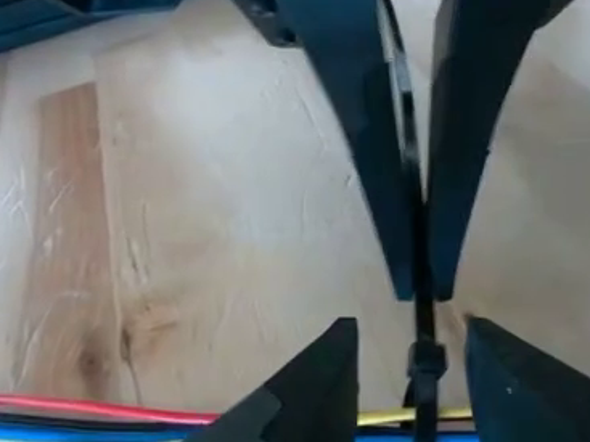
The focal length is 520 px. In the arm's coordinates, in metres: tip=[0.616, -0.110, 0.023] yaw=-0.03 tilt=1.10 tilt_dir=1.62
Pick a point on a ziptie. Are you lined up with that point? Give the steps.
Ziptie: pixel (417, 378)
Going straight down, the gripper lands at: (410, 350)
Gap right in the picture: about 0.000 m
Gap up in the picture: about -0.005 m
Picture right, in the arm's axes = (cos(yaw), sin(yaw)) = (cos(-0.03), sin(-0.03)) = (1.000, -0.030)
Picture up, in the arm's axes = (-sin(yaw), cos(yaw)) = (0.030, 1.000)
Move = gap right * picture right + gap up * picture up = 0.000 * (1.000, -0.030) + (-0.005) * (0.030, 1.000) = (0.000, -0.005) m
Target = tip + move = (0.616, -0.110) + (0.000, -0.005) = (0.616, -0.115) m
Distance to move = sqrt(0.000^2 + (-0.005)^2) = 0.005 m
Lined up (within 0.02 m)? 0.005 < 0.02, so yes
